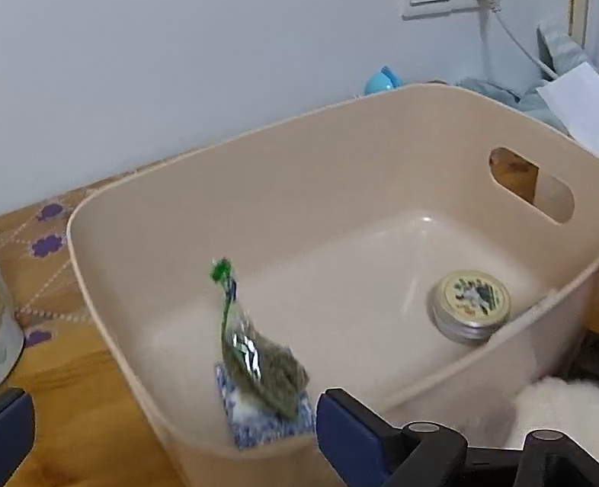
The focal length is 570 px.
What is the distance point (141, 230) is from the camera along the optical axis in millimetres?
333

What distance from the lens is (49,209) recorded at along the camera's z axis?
51.7 cm

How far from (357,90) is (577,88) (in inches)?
11.17

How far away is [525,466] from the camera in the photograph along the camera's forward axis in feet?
0.288

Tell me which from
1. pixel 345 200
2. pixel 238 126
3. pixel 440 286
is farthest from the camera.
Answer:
pixel 238 126

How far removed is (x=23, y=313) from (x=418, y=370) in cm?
29.4

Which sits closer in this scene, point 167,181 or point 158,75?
point 167,181

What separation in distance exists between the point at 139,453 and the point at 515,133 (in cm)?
32.2

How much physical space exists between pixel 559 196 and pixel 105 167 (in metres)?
0.428

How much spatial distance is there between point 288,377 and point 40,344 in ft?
0.656

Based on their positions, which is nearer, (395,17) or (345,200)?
(345,200)

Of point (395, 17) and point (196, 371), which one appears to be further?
point (395, 17)

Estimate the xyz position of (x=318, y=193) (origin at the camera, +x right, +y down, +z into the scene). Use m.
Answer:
(0.014, -0.035, 0.402)

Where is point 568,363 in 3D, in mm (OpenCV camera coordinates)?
(164, 68, 308)

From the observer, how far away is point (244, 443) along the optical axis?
0.942 ft

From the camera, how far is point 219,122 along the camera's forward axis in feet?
1.963

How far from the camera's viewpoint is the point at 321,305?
39.5cm

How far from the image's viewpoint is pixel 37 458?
298 mm

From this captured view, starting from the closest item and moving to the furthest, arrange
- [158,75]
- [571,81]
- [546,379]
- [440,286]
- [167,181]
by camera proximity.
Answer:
[546,379] → [167,181] → [440,286] → [571,81] → [158,75]

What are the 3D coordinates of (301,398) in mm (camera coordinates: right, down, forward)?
(3, 83, 299)

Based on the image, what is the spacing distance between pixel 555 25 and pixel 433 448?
924 mm

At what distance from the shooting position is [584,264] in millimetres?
349

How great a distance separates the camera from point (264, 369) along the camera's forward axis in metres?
0.284
